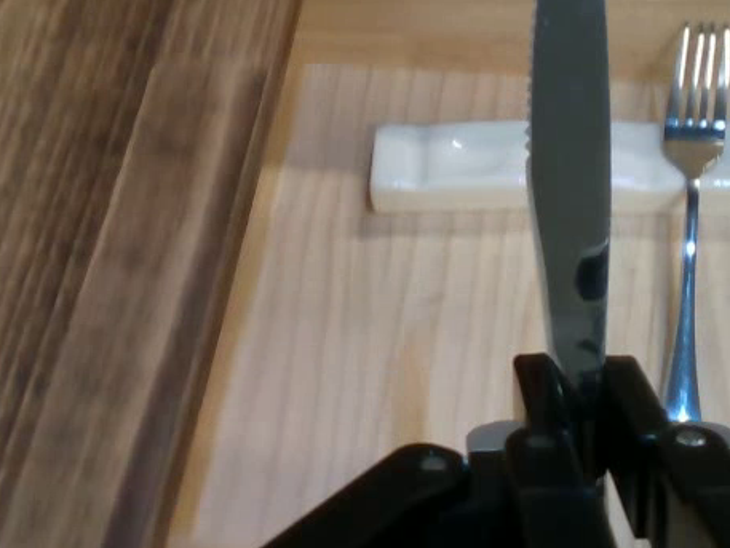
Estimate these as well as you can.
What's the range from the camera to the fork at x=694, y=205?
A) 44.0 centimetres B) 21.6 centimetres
A) 44.0 centimetres
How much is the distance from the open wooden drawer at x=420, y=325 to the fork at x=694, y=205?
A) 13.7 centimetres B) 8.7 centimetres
A) 13.7 centimetres
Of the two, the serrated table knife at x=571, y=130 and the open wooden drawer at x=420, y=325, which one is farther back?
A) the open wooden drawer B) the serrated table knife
A) the open wooden drawer
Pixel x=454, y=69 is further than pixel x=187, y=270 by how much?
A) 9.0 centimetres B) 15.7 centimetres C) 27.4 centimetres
B) 15.7 centimetres
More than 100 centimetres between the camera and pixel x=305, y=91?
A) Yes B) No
B) No
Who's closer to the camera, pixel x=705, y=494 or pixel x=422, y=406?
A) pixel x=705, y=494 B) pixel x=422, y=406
A) pixel x=705, y=494
